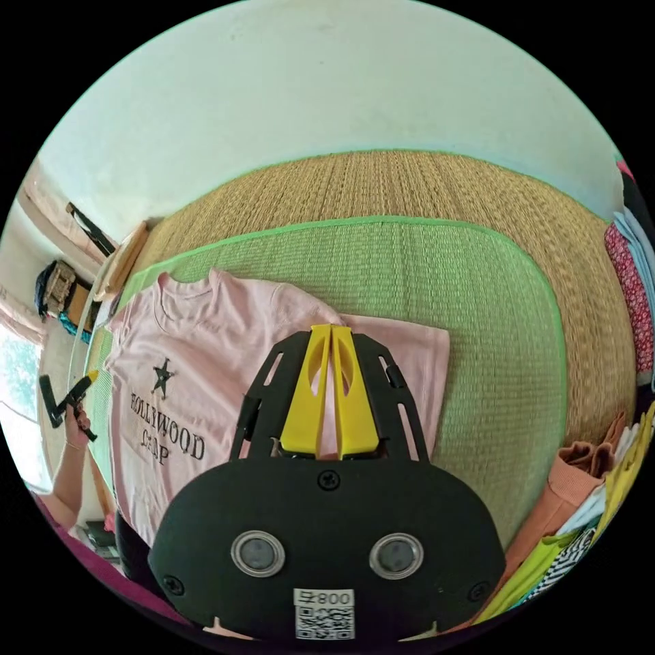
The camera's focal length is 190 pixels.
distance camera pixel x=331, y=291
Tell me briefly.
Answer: Depth: 237mm.
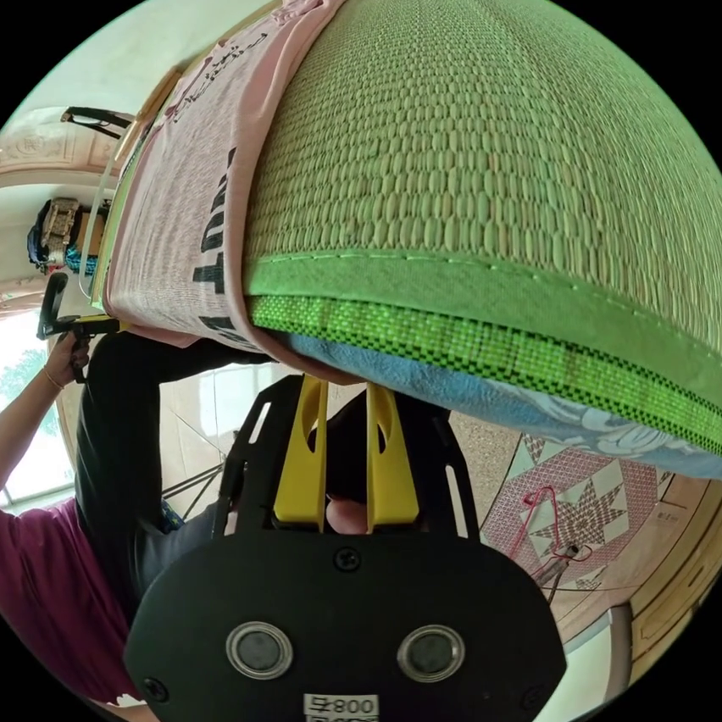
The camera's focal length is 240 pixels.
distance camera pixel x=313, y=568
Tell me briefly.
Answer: Depth: 39mm.
